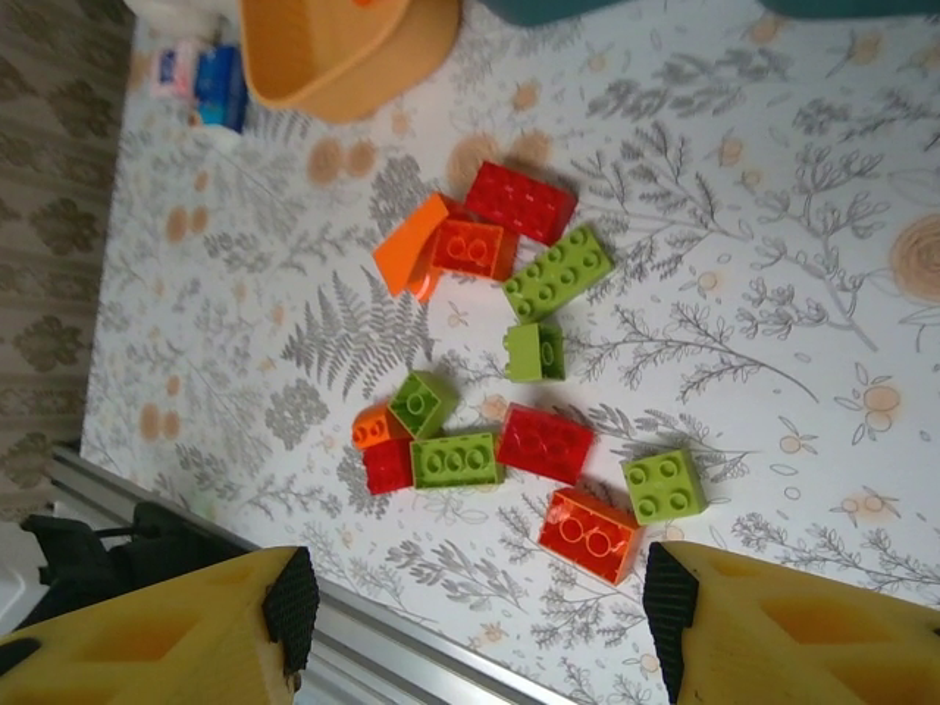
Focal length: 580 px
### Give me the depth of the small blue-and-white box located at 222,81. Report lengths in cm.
50.5 cm.

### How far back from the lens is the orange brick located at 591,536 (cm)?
29.8 cm.

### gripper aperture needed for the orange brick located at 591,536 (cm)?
3.5 cm.

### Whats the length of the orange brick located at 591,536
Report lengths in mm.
51 mm.

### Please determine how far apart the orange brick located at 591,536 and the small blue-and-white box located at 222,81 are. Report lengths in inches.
19.2 in.

